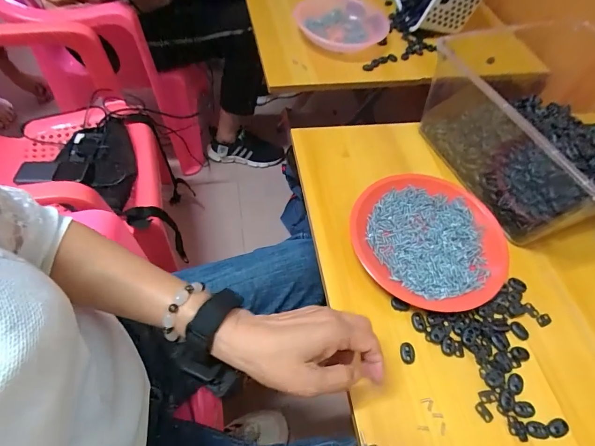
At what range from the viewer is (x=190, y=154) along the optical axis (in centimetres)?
103.3

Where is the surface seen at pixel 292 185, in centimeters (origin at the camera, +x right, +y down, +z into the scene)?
(-1.5, -10.6, 99.3)

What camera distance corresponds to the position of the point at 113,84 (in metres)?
0.76

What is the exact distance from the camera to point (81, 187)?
484mm

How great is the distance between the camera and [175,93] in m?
0.94

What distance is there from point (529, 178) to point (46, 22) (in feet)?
2.94

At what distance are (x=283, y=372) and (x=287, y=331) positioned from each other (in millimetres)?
31

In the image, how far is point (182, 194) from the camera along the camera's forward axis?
1.01 metres

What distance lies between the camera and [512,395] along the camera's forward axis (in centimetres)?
36.4

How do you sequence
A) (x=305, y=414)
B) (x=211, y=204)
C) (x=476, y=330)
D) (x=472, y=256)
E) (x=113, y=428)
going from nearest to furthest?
(x=113, y=428), (x=476, y=330), (x=472, y=256), (x=305, y=414), (x=211, y=204)

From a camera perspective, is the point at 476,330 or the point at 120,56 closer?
the point at 476,330

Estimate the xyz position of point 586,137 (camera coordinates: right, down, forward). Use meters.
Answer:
(0.426, -0.125, 0.513)

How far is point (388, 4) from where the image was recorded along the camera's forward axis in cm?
81.7

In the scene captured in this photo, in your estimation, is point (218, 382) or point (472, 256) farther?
point (472, 256)

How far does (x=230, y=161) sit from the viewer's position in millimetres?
1152

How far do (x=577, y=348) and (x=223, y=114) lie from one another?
3.198 ft

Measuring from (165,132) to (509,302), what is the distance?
85.4 cm

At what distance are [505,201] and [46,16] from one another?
2.974 feet

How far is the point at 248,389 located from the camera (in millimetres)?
771

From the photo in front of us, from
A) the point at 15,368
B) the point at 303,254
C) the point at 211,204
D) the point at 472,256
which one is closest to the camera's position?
the point at 15,368

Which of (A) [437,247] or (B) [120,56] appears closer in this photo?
(A) [437,247]

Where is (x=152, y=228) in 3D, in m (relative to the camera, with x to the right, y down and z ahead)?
(-0.275, 0.011, 0.661)

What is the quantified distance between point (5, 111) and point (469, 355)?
146.5 centimetres
